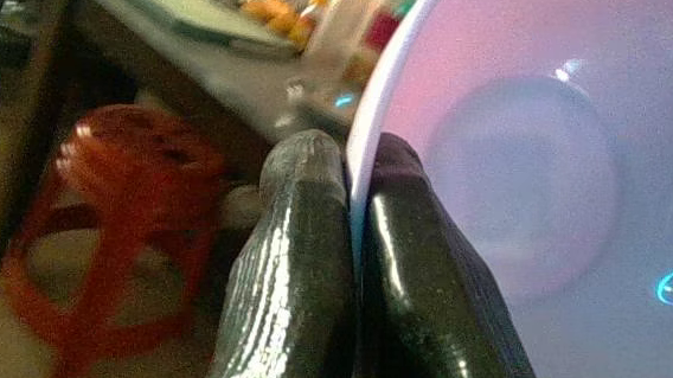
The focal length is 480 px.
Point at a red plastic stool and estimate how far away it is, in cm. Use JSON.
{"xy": [145, 173], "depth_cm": 84.0}
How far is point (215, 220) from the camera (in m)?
0.93
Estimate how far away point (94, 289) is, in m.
0.86
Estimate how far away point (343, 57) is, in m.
0.88
